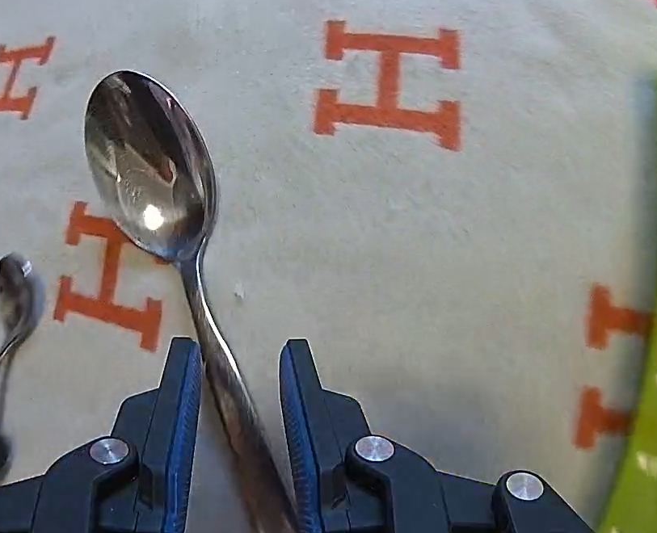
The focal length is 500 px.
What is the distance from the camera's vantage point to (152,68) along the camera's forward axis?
0.551ft

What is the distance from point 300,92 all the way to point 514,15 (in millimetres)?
79

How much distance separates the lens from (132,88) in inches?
5.55

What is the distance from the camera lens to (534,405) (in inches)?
4.89

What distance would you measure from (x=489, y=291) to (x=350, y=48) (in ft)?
0.291

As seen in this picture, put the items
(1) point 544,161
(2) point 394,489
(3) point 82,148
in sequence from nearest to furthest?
(2) point 394,489 → (1) point 544,161 → (3) point 82,148

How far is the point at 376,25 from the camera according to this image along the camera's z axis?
0.502ft

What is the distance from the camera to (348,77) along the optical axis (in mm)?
151

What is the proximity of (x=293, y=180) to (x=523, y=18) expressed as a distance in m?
0.096

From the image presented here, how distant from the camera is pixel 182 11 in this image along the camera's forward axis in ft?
0.560

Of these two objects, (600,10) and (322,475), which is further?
(600,10)

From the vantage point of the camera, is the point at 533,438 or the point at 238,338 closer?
the point at 533,438

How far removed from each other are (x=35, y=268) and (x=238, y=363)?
8.9 centimetres

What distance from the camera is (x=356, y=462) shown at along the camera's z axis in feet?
0.262

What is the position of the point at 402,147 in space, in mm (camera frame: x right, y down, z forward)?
(22, -35, 144)

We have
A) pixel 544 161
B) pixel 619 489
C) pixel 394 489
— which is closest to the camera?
pixel 394 489

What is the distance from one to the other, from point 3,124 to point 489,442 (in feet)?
0.740

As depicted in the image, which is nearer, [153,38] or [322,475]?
[322,475]

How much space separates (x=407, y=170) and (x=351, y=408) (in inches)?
2.93

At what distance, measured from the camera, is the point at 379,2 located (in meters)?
0.154

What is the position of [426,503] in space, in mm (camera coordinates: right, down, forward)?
(16, 37, 70)

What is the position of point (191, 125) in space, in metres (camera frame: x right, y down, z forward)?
(-0.043, -0.046, 0.152)

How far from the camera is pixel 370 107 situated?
0.148 metres
